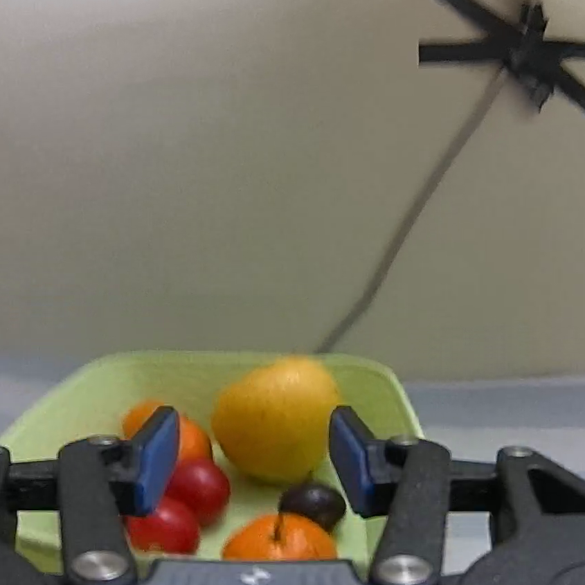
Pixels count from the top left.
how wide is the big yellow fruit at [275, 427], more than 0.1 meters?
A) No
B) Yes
A)
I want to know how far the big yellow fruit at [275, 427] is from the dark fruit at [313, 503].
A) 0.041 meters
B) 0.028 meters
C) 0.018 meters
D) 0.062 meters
A)
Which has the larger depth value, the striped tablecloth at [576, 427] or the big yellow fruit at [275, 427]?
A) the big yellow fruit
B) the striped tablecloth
B)
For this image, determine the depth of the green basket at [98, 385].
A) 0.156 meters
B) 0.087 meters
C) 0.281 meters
C)
